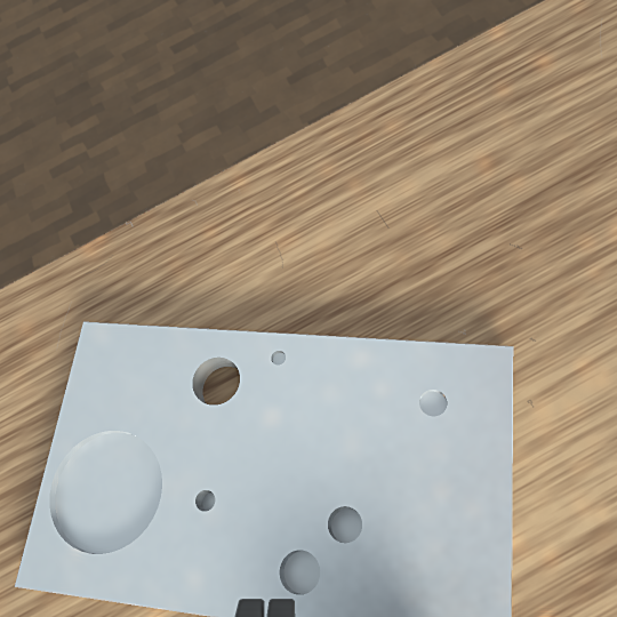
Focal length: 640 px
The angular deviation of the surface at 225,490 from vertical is 90 deg.
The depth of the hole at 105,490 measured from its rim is 5 mm.
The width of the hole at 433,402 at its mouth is 11 mm.
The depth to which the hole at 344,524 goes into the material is 11 mm.
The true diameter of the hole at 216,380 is 22 mm.
